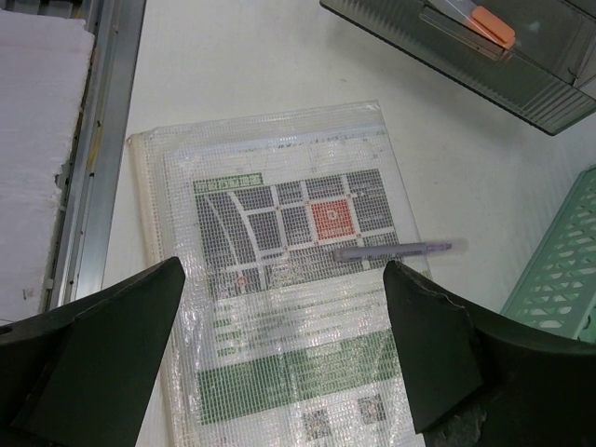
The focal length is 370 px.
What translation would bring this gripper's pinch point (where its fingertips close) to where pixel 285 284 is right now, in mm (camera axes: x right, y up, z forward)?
(-4, -30, 156)

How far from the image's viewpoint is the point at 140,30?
14.22 inches

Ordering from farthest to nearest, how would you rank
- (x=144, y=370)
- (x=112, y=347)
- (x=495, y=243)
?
(x=495, y=243), (x=144, y=370), (x=112, y=347)

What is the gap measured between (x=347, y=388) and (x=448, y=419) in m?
0.214

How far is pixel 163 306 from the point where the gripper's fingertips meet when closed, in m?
0.048

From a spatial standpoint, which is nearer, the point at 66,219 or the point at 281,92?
the point at 66,219

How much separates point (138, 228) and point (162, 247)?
0.028 meters

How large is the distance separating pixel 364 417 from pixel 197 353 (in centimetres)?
14.0

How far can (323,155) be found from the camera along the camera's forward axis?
34.2 centimetres

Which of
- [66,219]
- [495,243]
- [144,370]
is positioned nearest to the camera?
[144,370]

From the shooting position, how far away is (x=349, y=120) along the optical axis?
0.355 meters

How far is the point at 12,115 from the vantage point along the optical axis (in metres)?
0.318

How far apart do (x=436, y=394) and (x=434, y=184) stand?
0.283 metres

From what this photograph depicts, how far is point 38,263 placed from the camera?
28.7cm

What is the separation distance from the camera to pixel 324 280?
0.310 metres

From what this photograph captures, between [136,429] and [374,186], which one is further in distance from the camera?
[374,186]

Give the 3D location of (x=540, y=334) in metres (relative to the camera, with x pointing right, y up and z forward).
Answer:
(0.053, -0.023, 0.078)

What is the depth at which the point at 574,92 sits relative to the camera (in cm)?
27.1

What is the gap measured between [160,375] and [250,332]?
74mm

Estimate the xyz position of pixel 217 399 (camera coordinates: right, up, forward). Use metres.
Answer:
(-0.061, -0.130, 0.275)

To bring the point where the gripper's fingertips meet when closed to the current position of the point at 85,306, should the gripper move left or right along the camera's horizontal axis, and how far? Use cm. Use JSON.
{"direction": "left", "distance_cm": 4.9}

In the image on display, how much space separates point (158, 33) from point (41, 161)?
167mm

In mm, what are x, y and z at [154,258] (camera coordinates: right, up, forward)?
(-118, -24, 298)

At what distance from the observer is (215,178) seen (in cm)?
32.3

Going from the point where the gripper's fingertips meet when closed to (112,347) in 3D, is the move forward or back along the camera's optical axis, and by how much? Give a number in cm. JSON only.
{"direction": "back", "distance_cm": 5.5}

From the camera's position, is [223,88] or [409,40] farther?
[223,88]

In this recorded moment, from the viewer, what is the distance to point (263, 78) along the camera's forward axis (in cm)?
35.8
